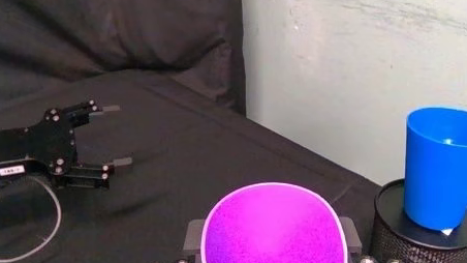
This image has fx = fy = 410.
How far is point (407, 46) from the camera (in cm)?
71.7
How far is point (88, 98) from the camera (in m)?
0.765
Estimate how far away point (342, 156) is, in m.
0.929
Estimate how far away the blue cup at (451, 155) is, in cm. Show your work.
Actual size: about 9.3 cm
Endpoints: (448, 228), (454, 109)
Size in pixels = sqrt((454 - 448)^2 + (228 - 109)^2) = 119 px
Distance = focal length * actual size / size in pixels = 410 * 9.3 / 119 = 32.0 cm
